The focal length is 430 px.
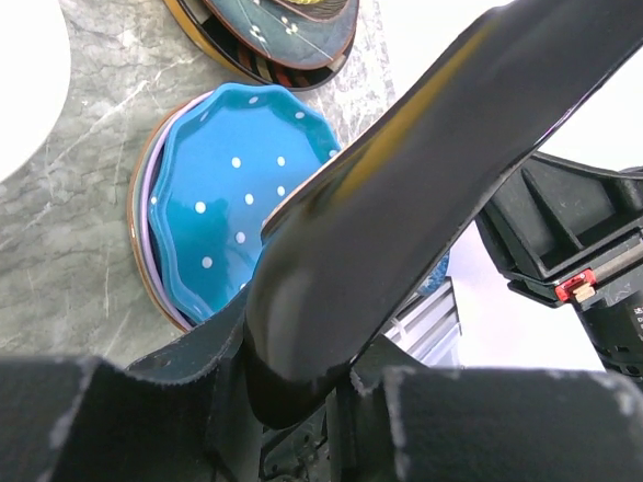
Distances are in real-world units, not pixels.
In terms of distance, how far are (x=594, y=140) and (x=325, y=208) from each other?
1.607 ft

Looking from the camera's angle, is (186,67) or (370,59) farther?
(370,59)

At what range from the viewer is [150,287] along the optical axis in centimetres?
26.9

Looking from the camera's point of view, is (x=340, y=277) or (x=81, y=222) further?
(x=81, y=222)

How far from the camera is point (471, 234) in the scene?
1.941 ft

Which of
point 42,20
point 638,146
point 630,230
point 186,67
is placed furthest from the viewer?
point 638,146

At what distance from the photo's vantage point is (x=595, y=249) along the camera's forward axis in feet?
0.68

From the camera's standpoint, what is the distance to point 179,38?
0.31 m

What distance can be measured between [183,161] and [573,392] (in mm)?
270

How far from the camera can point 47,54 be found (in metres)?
0.10

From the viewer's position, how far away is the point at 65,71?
99mm

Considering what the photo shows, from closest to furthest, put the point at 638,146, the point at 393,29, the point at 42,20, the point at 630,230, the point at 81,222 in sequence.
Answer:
the point at 42,20 → the point at 630,230 → the point at 81,222 → the point at 638,146 → the point at 393,29

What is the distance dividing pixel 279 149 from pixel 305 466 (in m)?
0.27

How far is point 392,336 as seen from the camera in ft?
1.66

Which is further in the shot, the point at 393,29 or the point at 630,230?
the point at 393,29

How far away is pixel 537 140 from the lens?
0.320 feet

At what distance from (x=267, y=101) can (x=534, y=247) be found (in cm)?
20.8

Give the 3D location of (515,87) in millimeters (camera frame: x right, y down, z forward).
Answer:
(45, -36, 99)

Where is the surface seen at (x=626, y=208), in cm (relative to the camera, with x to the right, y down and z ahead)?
(15.3, -1.6, 21.4)

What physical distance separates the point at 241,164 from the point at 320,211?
0.22 m

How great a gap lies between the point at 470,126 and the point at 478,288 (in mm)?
553

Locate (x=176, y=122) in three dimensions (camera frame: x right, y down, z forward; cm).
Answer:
(-8.7, -7.2, 25.6)

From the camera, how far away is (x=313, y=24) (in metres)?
0.37
